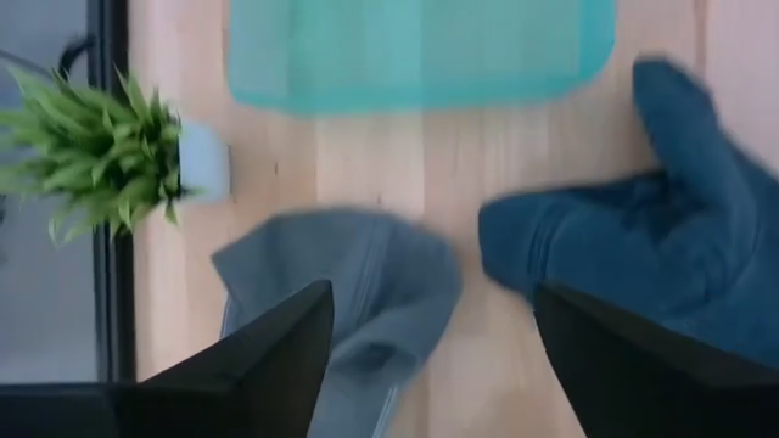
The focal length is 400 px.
| the small potted plant near (105, 153) distance (gripper tips) (centimeters) | 24.1 |
| gripper advance needed to reach the dark blue hat near (633, 243) (centimeters) | 10.4 |
| L/R of the dark blue hat near (633, 243) w.r.t. gripper | right |
| range to the teal bin near (419, 49) from gripper tips (centimeters) | 26.2 |
| Fingers up or down in cam image for the grey hat near (353, 298) | down |
